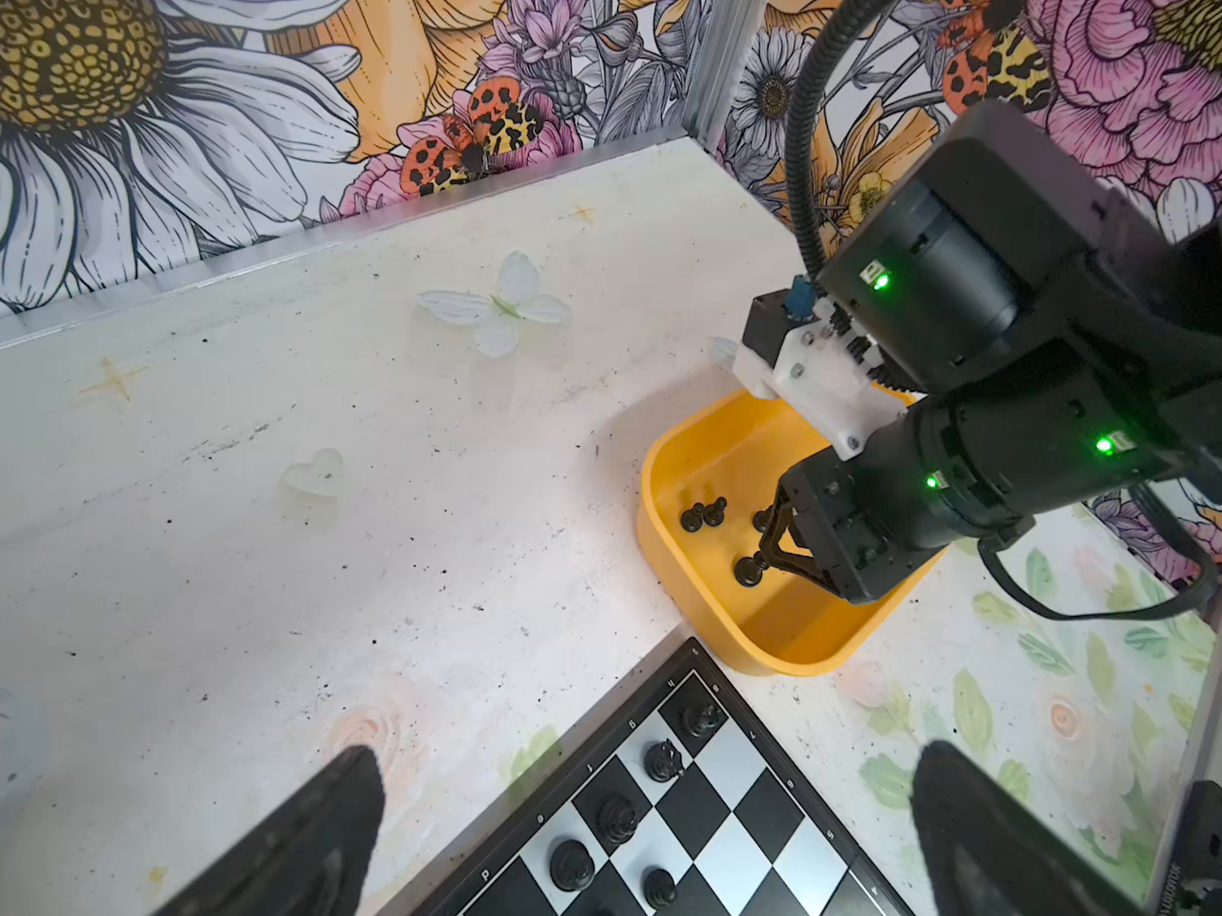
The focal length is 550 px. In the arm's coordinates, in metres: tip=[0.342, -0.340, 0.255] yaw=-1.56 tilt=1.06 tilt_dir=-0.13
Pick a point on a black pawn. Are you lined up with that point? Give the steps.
Black pawn: pixel (570, 858)
Spot straight below the gripper: (540, 828)
Offset right in the picture ≈ 0.015 m
Offset up in the picture ≈ -0.012 m
Picture right, in the arm's axes = (cos(yaw), sin(yaw)) = (cos(-1.56), sin(-1.56)) = (0.011, -1.000)
Picture up, in the arm's axes = (-sin(yaw), cos(yaw)) = (1.000, 0.011)
Move = offset right * picture right + offset up * picture up = 0.015 * (0.011, -1.000) + (-0.012) * (1.000, 0.011) = (-0.012, -0.015) m
New position = tip + move = (0.342, -0.340) + (-0.012, -0.015) = (0.330, -0.355) m
Length of the move = sqrt((-0.012)^2 + (-0.015)^2) = 0.019 m
Lined up (within 0.02 m)? 0.019 < 0.02, so yes
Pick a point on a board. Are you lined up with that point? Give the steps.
Board: pixel (787, 902)
Spot straight below the gripper: (540, 828)
Offset right in the picture ≈ 0.132 m
Offset up in the picture ≈ -0.031 m
Picture right, in the arm's axes = (cos(yaw), sin(yaw)) = (cos(-1.56), sin(-1.56)) = (0.011, -1.000)
Picture up, in the arm's axes = (-sin(yaw), cos(yaw)) = (1.000, 0.011)
Move = offset right * picture right + offset up * picture up = 0.132 * (0.011, -1.000) + (-0.031) * (1.000, 0.011) = (-0.030, -0.132) m
New position = tip + move = (0.342, -0.340) + (-0.030, -0.132) = (0.312, -0.472) m
Length of the move = sqrt((-0.030)^2 + (-0.132)^2) = 0.135 m
Lined up (within 0.02 m)? 0.135 >= 0.02, so no
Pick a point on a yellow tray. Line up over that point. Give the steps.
Yellow tray: pixel (776, 628)
Spot straight below the gripper: (540, 828)
Offset right in the picture ≈ 0.149 m
Offset up in the picture ≈ 0.108 m
Picture right, in the arm's axes = (cos(yaw), sin(yaw)) = (cos(-1.56), sin(-1.56)) = (0.011, -1.000)
Picture up, in the arm's axes = (-sin(yaw), cos(yaw)) = (1.000, 0.011)
Move = offset right * picture right + offset up * picture up = 0.149 * (0.011, -1.000) + 0.108 * (1.000, 0.011) = (0.110, -0.148) m
New position = tip + move = (0.342, -0.340) + (0.110, -0.148) = (0.452, -0.488) m
Length of the move = sqrt(0.110^2 + (-0.148)^2) = 0.184 m
Lined up before moving (within 0.02 m)? 0.184 >= 0.02, so no
